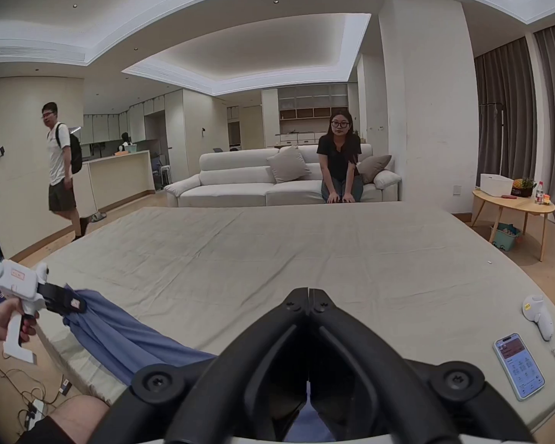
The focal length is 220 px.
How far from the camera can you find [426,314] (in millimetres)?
373

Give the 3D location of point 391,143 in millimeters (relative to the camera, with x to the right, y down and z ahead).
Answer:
(1179, -800, 1947)

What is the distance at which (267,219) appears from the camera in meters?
1.04

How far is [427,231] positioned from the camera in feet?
2.33

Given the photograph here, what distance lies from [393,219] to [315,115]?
533.6cm

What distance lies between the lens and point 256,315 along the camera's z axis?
0.47m

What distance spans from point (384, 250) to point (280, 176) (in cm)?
198.2

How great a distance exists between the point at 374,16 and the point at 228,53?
2743mm

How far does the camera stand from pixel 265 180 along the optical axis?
8.681 ft

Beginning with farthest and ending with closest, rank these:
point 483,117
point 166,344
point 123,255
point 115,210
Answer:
point 115,210
point 483,117
point 123,255
point 166,344

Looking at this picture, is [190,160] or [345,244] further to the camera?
[190,160]

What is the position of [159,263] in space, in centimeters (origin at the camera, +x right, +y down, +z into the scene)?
(-42.0, 15.4, 70.2)

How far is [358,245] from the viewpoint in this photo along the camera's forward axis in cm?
70.3

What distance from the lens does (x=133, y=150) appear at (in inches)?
148.66

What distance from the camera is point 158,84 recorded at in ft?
11.72

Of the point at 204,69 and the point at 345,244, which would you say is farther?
the point at 204,69

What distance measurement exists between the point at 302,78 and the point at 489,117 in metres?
4.36

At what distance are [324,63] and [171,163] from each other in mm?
4457

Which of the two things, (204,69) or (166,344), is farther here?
(204,69)

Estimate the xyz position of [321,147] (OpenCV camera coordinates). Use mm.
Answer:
(385, -665, 1840)

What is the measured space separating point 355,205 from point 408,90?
124.4cm

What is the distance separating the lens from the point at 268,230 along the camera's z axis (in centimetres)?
90.9

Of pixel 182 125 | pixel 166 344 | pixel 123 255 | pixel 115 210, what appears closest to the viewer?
pixel 166 344
